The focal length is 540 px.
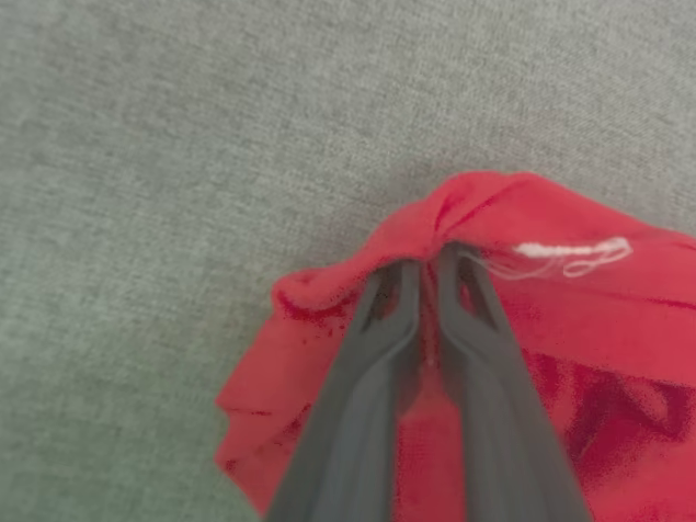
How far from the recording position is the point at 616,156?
0.468 ft

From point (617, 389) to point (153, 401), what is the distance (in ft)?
0.359

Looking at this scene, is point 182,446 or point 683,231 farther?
point 683,231

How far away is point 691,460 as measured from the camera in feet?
0.427

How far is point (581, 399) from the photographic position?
0.134 meters

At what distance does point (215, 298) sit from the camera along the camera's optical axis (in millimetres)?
125

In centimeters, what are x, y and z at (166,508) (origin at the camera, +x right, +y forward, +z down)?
(-3.6, 12.4, 5.0)

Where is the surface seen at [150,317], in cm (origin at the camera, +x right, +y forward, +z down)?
(-4.0, 12.3, 1.1)

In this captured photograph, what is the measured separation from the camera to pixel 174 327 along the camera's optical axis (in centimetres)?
12.4

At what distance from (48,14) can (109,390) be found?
7.9 centimetres

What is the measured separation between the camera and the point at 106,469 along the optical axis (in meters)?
0.122

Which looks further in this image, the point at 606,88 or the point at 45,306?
the point at 606,88

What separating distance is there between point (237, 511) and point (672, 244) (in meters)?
0.124

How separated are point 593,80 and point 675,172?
38 mm

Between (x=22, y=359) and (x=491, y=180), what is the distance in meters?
0.105

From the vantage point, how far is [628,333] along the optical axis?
0.435ft

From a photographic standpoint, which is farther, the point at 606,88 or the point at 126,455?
the point at 606,88

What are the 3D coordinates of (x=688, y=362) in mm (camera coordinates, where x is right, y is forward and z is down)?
(89, 132, 28)

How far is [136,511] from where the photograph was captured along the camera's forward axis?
123 mm

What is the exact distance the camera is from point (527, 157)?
0.137 m

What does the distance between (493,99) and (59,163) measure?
0.100 metres
